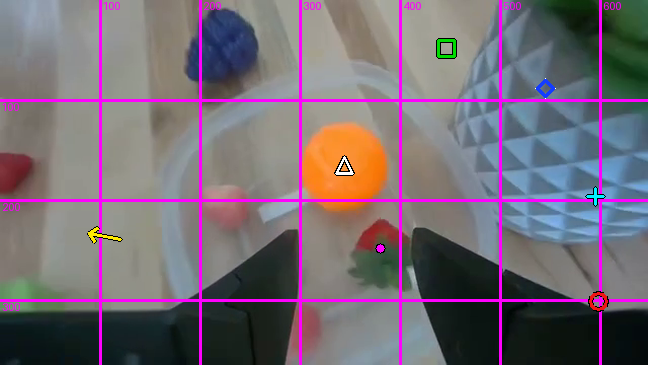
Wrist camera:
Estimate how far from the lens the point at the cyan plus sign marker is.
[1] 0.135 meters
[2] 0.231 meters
[1] 0.135 meters
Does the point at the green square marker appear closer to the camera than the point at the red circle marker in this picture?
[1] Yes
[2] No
[2] No
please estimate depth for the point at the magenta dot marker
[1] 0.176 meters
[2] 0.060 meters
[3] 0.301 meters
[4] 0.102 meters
[1] 0.176 meters
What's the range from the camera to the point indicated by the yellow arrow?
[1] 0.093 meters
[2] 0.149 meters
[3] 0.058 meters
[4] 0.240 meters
[4] 0.240 meters
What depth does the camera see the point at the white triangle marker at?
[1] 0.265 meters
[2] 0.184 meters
[2] 0.184 meters
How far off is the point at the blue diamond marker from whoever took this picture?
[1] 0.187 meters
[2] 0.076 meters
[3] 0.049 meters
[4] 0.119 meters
[4] 0.119 meters
